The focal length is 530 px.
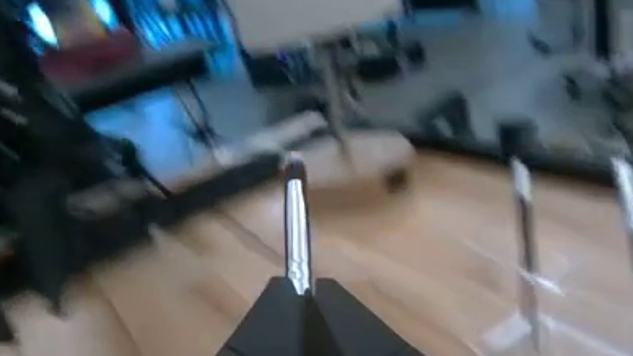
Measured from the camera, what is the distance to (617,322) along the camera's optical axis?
326 mm

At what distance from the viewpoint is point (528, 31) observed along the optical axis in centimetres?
459.0

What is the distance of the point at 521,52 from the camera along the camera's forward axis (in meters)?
4.186

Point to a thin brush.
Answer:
(295, 226)

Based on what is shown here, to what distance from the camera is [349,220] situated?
513mm

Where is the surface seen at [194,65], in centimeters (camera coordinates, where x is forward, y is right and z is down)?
(92.7, -21.8, -19.8)

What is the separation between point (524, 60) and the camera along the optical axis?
395.2cm

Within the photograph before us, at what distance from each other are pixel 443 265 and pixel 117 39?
77.6 centimetres

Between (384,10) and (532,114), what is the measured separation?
2764mm

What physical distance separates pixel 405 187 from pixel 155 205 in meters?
0.282

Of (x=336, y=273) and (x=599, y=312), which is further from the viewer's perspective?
(x=336, y=273)

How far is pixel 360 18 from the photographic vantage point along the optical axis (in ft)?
1.541

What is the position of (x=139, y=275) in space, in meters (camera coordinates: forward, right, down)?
(0.492, -0.173, 0.095)

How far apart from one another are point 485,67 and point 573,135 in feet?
5.032

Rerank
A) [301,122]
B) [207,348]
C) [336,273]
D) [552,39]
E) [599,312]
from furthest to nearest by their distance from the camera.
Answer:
[552,39]
[301,122]
[336,273]
[207,348]
[599,312]

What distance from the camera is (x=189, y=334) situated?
1.283ft

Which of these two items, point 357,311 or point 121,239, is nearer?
point 357,311

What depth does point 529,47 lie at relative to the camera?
4.274 meters
